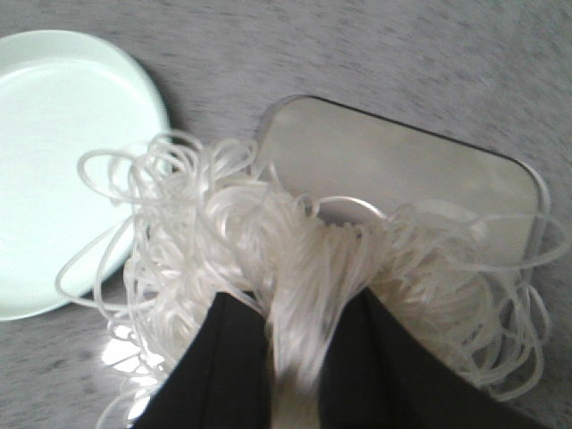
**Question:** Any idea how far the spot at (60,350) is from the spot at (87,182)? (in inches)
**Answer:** Best guess: 3.9 inches.

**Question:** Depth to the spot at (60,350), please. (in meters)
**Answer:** Estimated at 0.251 meters.

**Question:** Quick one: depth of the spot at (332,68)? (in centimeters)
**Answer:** It's 28.3 centimeters away.

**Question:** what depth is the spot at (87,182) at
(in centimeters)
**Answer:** I'd say 27.4 centimeters.

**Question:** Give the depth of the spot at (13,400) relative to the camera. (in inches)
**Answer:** It's 9.7 inches away.

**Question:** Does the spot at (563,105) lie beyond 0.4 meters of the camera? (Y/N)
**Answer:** N

